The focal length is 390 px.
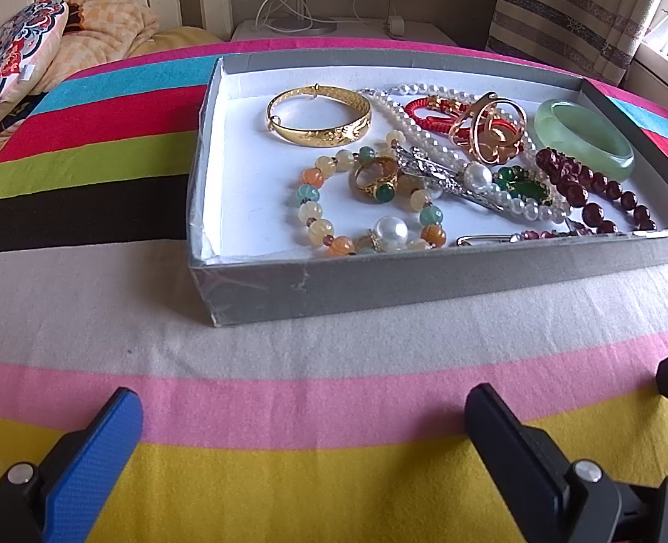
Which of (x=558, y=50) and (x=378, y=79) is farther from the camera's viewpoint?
(x=558, y=50)

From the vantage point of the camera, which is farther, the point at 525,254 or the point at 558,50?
the point at 558,50

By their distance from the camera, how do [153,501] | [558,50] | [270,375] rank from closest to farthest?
[153,501], [270,375], [558,50]

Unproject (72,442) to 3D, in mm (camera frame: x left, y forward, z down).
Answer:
(62, 70, 41)

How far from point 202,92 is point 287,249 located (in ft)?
0.50

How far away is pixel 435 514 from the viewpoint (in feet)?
0.30

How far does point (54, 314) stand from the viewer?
120 millimetres

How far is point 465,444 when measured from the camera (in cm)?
10.5

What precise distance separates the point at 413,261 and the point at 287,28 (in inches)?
30.82

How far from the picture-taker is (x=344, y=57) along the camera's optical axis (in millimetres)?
216

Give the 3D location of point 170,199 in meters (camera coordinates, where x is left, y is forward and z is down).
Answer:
(0.073, 0.160, -0.033)

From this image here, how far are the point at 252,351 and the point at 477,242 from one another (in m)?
0.10

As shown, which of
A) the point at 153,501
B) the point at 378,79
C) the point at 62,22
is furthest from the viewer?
the point at 62,22

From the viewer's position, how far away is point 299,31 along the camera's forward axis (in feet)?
2.25

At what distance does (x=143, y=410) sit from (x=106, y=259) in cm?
6.8

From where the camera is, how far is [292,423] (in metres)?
0.11

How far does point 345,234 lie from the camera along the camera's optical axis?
0.15 meters

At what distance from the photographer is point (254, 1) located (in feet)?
2.38

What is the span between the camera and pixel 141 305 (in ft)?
0.41

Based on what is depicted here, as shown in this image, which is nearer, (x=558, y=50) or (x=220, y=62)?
(x=220, y=62)

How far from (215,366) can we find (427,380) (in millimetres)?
67

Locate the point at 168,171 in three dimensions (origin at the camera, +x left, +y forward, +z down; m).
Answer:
(0.079, 0.172, -0.050)

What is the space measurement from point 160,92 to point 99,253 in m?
0.15
